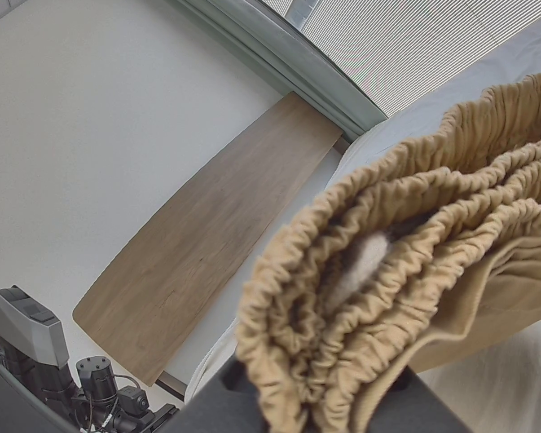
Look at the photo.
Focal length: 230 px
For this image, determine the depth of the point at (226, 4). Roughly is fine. 94 cm.
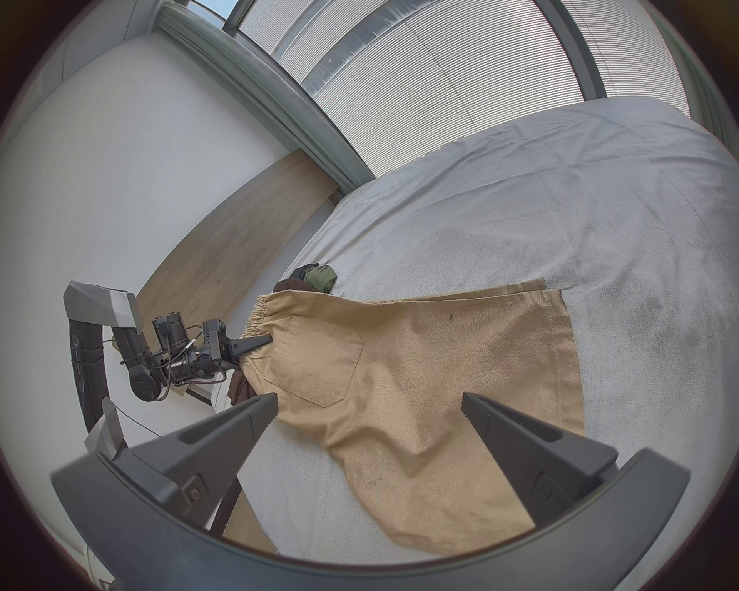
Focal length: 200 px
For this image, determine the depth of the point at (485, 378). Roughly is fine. 18 cm.
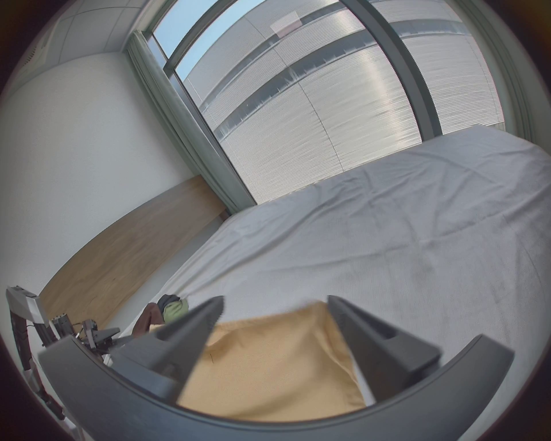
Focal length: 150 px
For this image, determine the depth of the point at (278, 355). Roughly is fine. 18 cm.
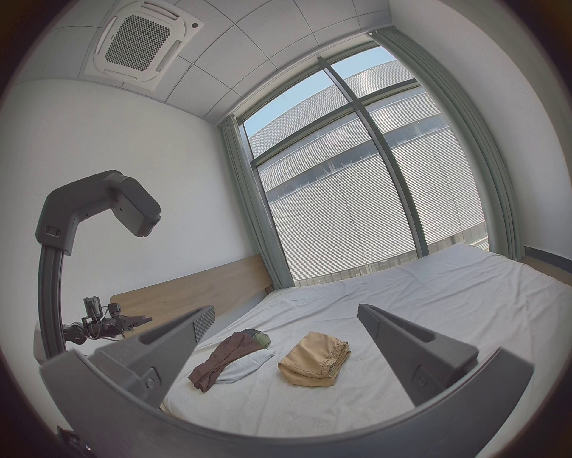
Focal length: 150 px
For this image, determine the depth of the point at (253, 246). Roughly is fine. 185 cm.
